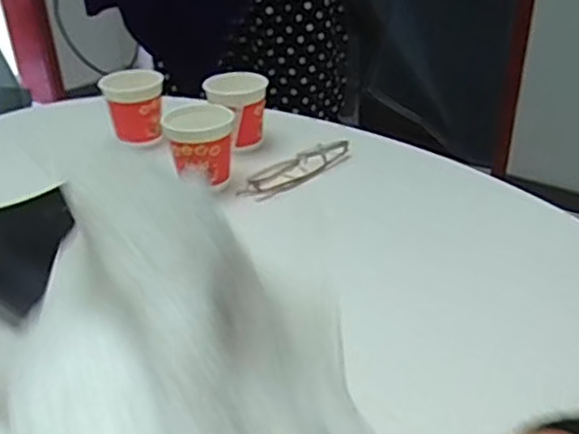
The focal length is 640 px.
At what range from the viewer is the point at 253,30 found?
45.07 inches

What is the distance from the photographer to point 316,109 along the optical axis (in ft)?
4.124

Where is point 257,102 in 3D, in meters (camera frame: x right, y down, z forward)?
(-0.036, -0.127, 0.712)

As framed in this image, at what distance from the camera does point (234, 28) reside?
113.9 cm

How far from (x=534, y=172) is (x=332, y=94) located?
5.310 ft

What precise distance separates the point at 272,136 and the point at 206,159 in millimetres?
237

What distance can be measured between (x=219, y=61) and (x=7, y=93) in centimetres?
36.9

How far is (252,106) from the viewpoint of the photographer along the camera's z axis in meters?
0.712

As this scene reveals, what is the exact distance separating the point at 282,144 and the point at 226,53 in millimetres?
404

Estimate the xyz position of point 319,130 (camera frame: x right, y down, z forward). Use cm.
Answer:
(3.8, -11.0, 81.5)

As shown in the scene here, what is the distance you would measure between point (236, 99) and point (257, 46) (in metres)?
0.497

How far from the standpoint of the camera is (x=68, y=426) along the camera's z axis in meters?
0.150

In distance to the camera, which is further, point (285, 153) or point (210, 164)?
point (285, 153)

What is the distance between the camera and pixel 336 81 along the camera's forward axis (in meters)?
1.301

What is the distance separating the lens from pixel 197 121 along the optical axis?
2.067ft

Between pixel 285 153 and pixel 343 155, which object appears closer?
pixel 343 155

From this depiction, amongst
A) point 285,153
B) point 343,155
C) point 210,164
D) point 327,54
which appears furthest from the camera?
point 327,54

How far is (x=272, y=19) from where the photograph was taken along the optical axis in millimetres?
1135

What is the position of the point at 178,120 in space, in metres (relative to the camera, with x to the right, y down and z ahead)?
(-0.108, -0.094, 0.625)

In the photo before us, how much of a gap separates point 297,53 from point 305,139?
16.35 inches

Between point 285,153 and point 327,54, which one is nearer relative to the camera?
point 285,153

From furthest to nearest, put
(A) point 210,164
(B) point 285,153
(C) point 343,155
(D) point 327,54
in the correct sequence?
(D) point 327,54, (B) point 285,153, (C) point 343,155, (A) point 210,164

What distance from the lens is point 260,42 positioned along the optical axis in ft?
3.803
